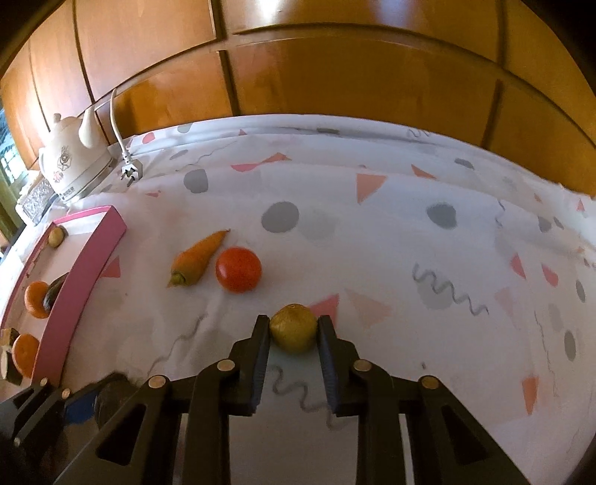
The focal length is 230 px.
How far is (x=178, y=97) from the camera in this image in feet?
0.927

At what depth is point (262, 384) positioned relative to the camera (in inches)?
3.30

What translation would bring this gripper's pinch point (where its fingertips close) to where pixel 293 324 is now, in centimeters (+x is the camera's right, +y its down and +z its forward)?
(-0.1, -0.5, -2.0)

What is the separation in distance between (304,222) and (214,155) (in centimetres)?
17.3

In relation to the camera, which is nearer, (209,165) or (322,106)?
(209,165)

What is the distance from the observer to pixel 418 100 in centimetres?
21.4

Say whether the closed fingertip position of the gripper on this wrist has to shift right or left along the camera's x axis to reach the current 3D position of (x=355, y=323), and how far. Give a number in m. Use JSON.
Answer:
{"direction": "right", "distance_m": 0.035}

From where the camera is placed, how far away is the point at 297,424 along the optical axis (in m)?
0.094

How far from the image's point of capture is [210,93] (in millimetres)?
274

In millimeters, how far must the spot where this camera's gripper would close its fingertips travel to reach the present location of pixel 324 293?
27

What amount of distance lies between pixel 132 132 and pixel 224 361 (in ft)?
1.691

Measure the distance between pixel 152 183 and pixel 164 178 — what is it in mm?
17

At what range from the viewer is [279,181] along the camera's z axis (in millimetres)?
189

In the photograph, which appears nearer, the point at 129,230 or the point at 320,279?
the point at 320,279

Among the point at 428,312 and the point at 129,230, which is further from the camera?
the point at 129,230

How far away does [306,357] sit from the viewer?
0.117 m

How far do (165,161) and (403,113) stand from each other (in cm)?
34.9

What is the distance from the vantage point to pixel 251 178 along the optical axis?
19.2 cm

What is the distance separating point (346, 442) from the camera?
8.5 centimetres

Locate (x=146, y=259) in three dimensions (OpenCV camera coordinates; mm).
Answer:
(-122, -1, 165)

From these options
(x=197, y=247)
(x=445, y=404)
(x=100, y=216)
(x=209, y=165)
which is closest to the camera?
(x=445, y=404)

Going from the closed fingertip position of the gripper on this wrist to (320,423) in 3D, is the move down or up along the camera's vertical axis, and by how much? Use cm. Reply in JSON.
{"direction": "down", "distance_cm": 4.5}

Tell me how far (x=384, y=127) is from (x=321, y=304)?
251mm

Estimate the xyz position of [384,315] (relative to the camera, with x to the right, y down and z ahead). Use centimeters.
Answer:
(5.5, 3.3, 12.7)

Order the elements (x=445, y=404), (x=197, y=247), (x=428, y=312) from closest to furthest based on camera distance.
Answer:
1. (x=445, y=404)
2. (x=428, y=312)
3. (x=197, y=247)

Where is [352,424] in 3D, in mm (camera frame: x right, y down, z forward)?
(30, 82, 91)

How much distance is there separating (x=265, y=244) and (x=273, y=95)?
0.803ft
